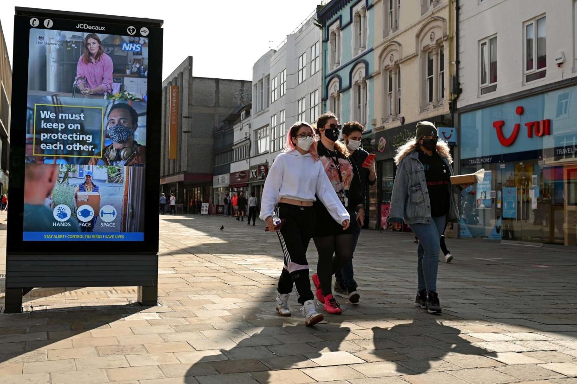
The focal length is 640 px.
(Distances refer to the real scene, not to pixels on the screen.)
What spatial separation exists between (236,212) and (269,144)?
5.28m

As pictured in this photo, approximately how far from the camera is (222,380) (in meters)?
3.67

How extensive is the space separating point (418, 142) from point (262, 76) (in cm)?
4222

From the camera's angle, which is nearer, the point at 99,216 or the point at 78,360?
the point at 78,360

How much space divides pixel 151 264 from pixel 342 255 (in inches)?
71.1

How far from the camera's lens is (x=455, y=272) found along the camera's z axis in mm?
10297

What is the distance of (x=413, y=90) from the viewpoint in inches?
952

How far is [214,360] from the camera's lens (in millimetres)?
4156

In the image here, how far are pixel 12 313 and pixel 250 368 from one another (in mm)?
2807

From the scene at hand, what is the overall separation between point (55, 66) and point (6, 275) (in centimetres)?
193

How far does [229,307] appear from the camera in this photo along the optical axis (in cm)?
614

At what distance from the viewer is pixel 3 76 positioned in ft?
255

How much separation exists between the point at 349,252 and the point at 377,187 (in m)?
21.5

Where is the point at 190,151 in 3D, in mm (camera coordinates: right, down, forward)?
(-10067, -4117, 65875)

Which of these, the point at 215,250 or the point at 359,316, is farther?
the point at 215,250

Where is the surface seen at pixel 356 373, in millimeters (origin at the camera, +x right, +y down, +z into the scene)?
(407, 1095, 3869)

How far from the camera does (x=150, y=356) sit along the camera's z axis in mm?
4199

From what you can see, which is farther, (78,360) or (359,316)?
(359,316)

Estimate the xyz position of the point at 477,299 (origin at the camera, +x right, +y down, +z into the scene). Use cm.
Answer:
(210, 119, 714)

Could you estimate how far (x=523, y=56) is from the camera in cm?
1784

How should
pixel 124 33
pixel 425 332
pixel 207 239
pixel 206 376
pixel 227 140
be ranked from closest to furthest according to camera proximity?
pixel 206 376
pixel 425 332
pixel 124 33
pixel 207 239
pixel 227 140

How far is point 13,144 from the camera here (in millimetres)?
5715

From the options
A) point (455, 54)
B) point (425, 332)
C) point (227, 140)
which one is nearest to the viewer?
point (425, 332)
